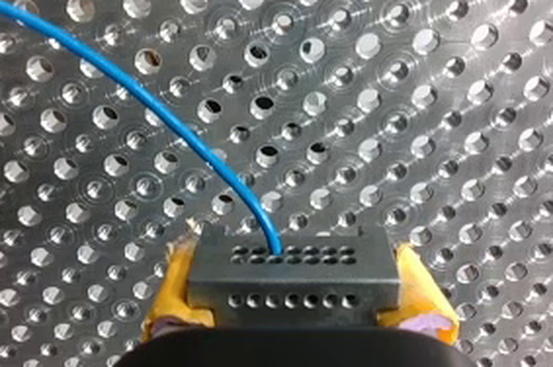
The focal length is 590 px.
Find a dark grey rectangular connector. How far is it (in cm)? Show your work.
Position in the image: (329, 284)
Edge pixels: (190, 278), (397, 278)
Size in pixels = 397 − 190 = 207 px
True size ≈ 4.0 cm
Distance = focal length × true size / size in pixels = 590 × 4.0 / 207 = 11.4 cm
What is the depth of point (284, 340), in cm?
8.2
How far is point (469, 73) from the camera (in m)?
0.214
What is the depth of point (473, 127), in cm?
22.4
